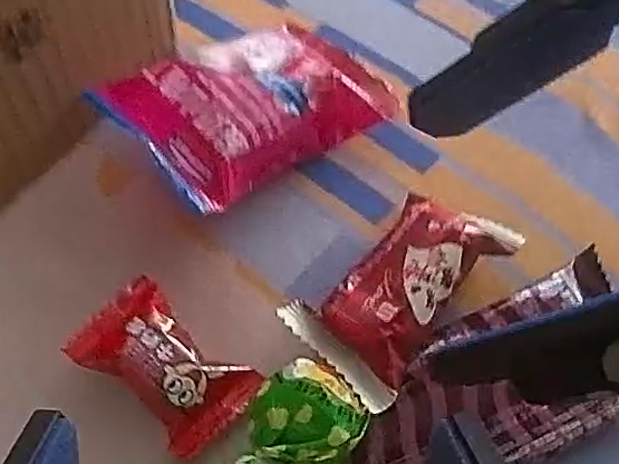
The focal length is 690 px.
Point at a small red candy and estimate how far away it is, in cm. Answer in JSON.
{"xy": [137, 342], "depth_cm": 15.7}
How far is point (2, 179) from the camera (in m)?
0.18
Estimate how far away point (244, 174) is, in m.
0.18
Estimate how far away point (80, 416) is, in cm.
16.5
